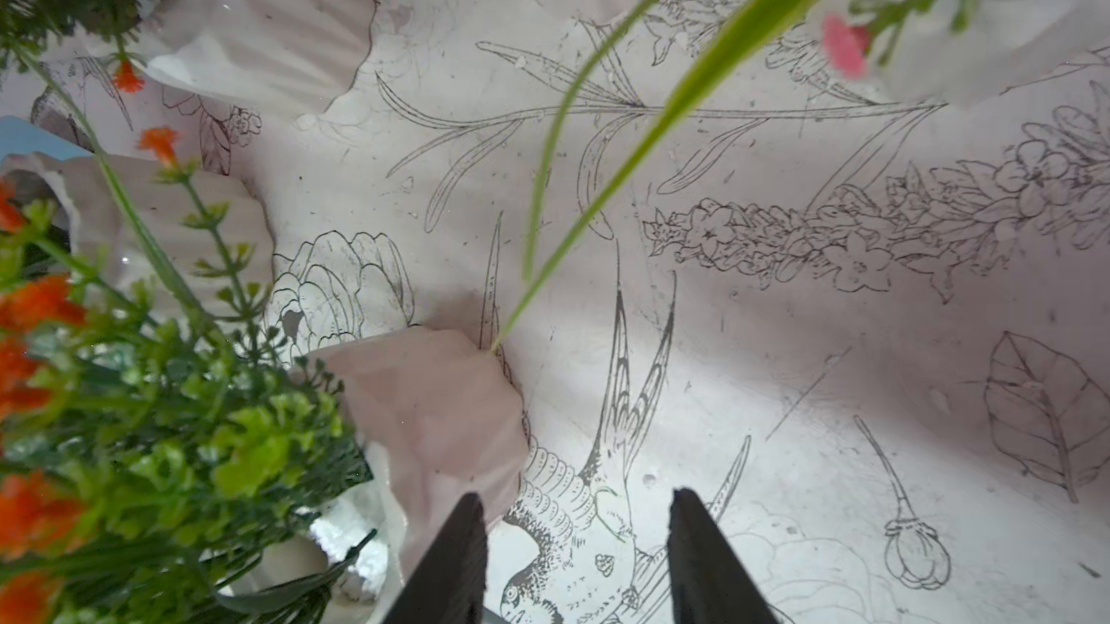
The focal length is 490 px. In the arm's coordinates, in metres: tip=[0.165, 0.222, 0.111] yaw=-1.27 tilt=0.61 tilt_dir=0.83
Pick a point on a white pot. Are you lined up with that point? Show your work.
White pot: pixel (254, 35)
Spot straight below the gripper: (667, 396)
Gap right in the image: about -0.155 m
Gap up in the image: about 0.133 m
Image right, in the arm's axes = (cos(yaw), sin(yaw)) = (cos(-1.27), sin(-1.27)) = (0.296, -0.955)
Image up, in the arm's axes = (-sin(yaw), cos(yaw)) = (0.955, 0.296)
Move = gap right * image right + gap up * image up = -0.155 * (0.296, -0.955) + 0.133 * (0.955, 0.296) = (0.081, 0.187) m
Goal = tip + move = (0.165, 0.222) + (0.081, 0.187) = (0.246, 0.409) m
Length of the move = sqrt(0.081^2 + 0.187^2) = 0.204 m
Lined up (within 0.02 m)? 0.204 >= 0.02, so no
